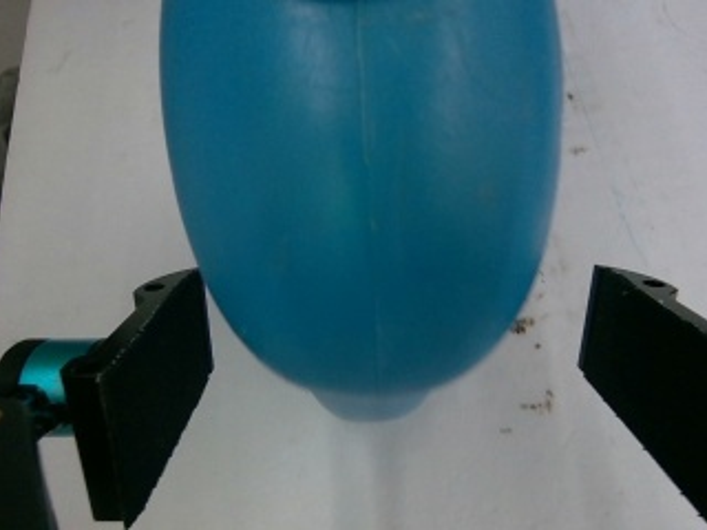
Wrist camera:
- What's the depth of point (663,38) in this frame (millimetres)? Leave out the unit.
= 257
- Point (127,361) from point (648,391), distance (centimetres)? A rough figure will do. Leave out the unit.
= 9
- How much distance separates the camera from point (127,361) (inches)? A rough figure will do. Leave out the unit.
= 3
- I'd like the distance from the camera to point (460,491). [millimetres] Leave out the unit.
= 184
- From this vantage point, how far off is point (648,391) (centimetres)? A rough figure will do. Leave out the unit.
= 8
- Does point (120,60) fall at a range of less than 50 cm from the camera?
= Yes.
